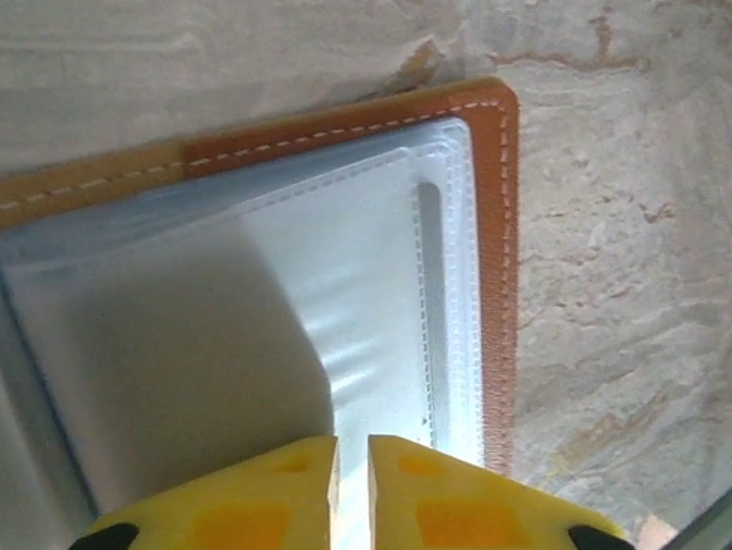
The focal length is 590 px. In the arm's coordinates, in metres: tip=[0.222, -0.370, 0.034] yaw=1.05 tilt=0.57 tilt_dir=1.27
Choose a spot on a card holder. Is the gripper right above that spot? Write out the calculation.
Card holder: at (338, 141)
Spot straight below the gripper: (298, 409)
Error right in the image: about 0.003 m
Error up in the image: about 0.050 m
Image right, in the arm's axes = (cos(yaw), sin(yaw)) = (cos(1.05), sin(1.05)) = (0.498, 0.867)
Image up, in the arm's axes = (-sin(yaw), cos(yaw)) = (-0.867, 0.498)
Move = error right * image right + error up * image up = 0.003 * (0.498, 0.867) + 0.050 * (-0.867, 0.498) = (-0.042, 0.028) m
Goal = tip + move = (0.222, -0.370) + (-0.042, 0.028) = (0.180, -0.342) m
Length of the move = sqrt((-0.042)^2 + 0.028^2) = 0.050 m
Lined up (within 0.02 m)? 0.050 >= 0.02, so no
